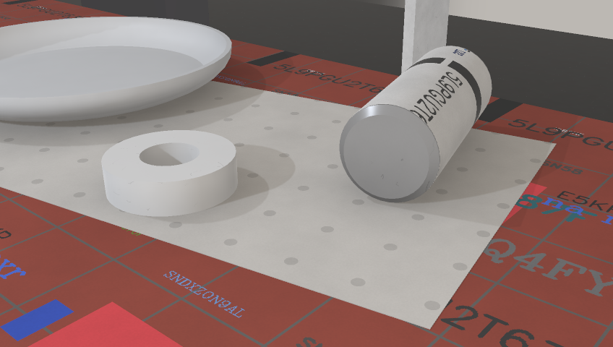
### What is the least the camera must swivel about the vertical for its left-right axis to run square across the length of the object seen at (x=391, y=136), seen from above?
~25 degrees

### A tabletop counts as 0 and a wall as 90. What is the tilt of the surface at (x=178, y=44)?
~34 degrees

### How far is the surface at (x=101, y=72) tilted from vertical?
~90 degrees

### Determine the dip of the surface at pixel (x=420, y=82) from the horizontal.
~5 degrees

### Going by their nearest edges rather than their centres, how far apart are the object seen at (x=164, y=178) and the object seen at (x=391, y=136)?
~0.056 m

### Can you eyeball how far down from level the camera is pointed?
~25 degrees

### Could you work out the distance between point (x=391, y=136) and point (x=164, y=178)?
~0.114 m

